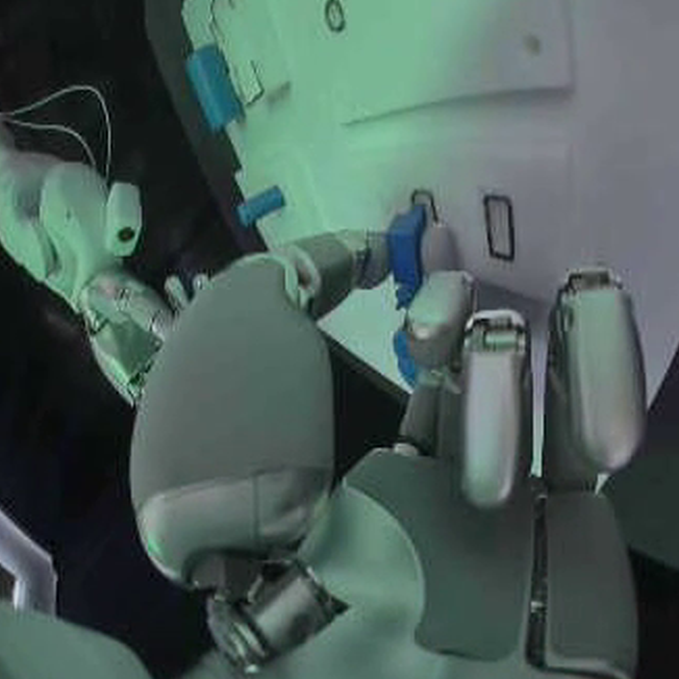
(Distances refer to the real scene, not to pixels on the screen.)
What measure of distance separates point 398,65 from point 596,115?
0.242 feet

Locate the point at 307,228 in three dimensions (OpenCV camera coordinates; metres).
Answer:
(-0.029, -0.076, 0.239)

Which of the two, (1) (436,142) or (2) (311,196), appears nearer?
(1) (436,142)

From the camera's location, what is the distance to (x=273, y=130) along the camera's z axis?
0.636ft

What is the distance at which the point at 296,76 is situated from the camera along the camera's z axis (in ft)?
0.45

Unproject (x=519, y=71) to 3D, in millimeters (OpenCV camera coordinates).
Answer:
(52, -64, 57)

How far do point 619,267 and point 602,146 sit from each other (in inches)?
1.43

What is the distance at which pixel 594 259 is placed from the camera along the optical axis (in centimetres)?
7.3

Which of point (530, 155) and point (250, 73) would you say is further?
point (250, 73)

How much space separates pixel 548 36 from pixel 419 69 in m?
0.05

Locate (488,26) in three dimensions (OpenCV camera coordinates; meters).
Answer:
(0.042, -0.075, 0.055)

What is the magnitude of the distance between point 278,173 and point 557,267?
8.63 inches

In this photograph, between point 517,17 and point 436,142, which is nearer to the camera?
point 517,17

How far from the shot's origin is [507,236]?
96 millimetres

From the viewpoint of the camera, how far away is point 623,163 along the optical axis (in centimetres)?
5.0

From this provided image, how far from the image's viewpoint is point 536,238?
0.09 m

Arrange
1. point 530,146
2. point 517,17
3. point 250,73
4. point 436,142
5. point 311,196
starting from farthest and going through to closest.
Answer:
point 311,196
point 250,73
point 436,142
point 530,146
point 517,17

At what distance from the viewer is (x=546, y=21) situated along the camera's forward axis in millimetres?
43

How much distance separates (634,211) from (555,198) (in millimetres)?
29

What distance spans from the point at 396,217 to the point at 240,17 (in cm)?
15.0

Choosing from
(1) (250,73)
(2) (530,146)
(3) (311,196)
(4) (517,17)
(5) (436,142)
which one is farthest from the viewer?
(3) (311,196)

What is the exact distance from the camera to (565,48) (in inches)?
1.76

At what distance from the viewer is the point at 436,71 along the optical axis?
3.06 inches
